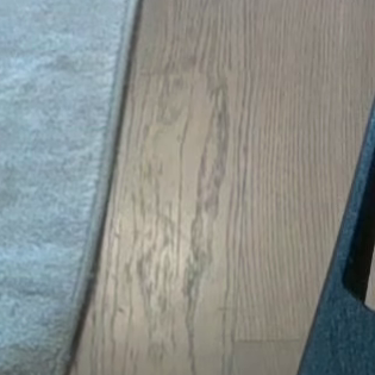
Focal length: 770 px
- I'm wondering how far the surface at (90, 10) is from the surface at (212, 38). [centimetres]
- About 15.2 centimetres.
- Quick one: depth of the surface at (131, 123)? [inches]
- About 33.3 inches.
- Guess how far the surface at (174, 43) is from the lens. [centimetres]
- About 87.9 centimetres.
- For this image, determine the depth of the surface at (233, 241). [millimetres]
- About 760 millimetres.
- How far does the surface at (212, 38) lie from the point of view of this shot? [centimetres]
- About 87.1 centimetres.
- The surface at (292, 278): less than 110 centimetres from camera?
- Yes.
